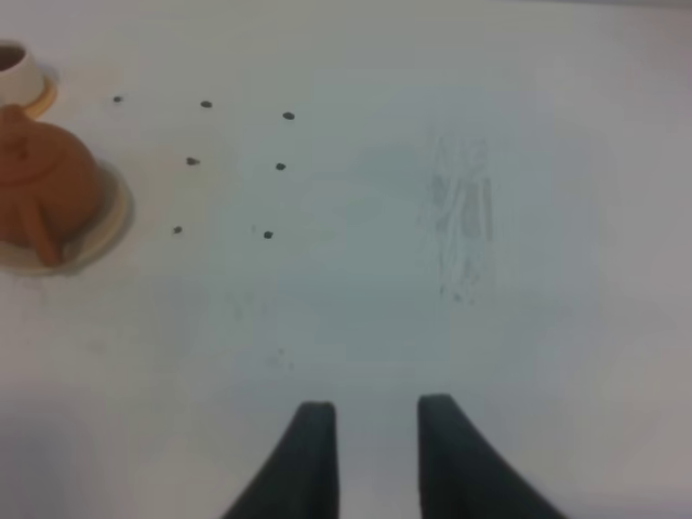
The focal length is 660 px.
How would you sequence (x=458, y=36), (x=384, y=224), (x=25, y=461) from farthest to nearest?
1. (x=458, y=36)
2. (x=384, y=224)
3. (x=25, y=461)

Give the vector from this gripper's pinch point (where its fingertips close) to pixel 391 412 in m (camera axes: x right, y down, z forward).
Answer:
(0.024, 0.061, 0.275)

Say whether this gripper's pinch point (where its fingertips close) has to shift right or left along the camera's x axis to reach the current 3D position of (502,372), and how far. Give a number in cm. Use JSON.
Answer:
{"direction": "right", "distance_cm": 9.4}

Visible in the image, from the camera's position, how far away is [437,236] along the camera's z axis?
48.1cm

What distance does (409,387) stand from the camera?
40.5 cm

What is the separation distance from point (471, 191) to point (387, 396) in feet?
0.62

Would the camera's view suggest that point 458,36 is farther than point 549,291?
Yes

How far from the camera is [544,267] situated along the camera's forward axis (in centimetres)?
46.5

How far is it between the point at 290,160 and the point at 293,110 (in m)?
0.06

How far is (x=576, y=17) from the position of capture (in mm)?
660

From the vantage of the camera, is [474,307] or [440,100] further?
[440,100]

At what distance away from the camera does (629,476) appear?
100 mm

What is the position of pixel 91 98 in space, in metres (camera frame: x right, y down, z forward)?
(-0.222, -0.140, 0.574)

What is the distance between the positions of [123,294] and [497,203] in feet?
0.92

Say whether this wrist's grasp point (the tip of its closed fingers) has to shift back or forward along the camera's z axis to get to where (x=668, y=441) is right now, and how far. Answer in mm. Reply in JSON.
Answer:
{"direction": "back", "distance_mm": 26}

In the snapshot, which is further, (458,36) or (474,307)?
(458,36)

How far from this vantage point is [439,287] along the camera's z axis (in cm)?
45.3

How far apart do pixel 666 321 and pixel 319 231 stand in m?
0.24

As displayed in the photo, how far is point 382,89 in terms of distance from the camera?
58.8 cm

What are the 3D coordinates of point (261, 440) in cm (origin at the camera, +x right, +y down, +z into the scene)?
(-5.1, 10.5, 38.4)

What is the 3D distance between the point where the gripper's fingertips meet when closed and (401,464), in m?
0.27

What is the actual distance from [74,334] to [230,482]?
0.481 feet

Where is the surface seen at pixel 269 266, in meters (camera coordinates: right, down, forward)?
(-0.055, 0.004, 0.462)

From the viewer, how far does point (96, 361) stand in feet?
1.36

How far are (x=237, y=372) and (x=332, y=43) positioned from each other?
357 millimetres

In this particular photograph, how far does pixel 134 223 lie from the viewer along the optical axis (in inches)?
19.12

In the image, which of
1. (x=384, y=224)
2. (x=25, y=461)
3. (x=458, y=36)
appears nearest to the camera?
(x=25, y=461)
